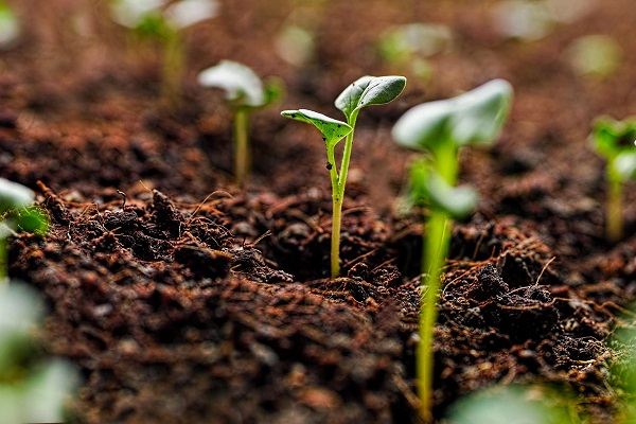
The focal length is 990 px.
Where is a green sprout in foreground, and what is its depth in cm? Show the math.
Pixel: (443, 191)
Edge pixels: (421, 417), (459, 95)
Span in the image = sqrt((459 - 421)^2 + (417 - 95)^2) = 324 px
Real span ≈ 5.3 cm
Distance = focal length * real span / span in the image = 990 * 5.3 / 324 = 16.2 cm
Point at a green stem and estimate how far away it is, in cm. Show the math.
Pixel: (433, 280)
Edge pixels: (422, 418), (447, 140)
Span in the image = sqrt((447 - 422)^2 + (418 - 140)^2) = 279 px
Real span ≈ 4.8 cm
Distance = focal length * real span / span in the image = 990 * 4.8 / 279 = 17.0 cm
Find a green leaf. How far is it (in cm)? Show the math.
Pixel: (456, 119)
Edge pixels: (393, 138), (511, 101)
Span in the image = sqrt((511 - 393)^2 + (138 - 101)^2) = 124 px
Real span ≈ 2.0 cm
Distance = focal length * real span / span in the image = 990 * 2.0 / 124 = 16.0 cm
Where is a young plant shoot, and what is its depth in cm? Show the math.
Pixel: (345, 129)
Edge pixels: (332, 276), (364, 76)
Span in the image = sqrt((364 - 332)^2 + (276 - 76)^2) = 203 px
Real span ≈ 3.8 cm
Distance = focal length * real span / span in the image = 990 * 3.8 / 203 = 18.5 cm
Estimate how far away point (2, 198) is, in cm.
18.1
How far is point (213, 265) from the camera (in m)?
0.186
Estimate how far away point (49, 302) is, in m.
0.171
